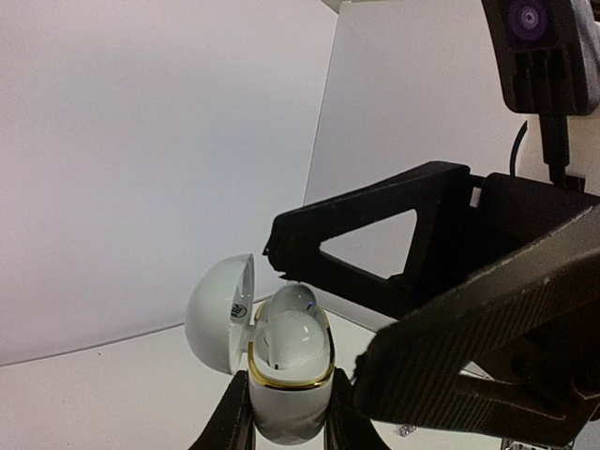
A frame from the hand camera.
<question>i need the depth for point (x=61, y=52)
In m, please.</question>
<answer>0.36</answer>
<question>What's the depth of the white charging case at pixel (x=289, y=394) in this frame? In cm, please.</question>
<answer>6</answer>
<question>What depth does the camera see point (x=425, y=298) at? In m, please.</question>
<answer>0.11</answer>
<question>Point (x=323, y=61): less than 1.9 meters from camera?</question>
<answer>yep</answer>
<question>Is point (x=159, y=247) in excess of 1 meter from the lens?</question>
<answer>nope</answer>
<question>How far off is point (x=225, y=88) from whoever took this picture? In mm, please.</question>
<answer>645</answer>
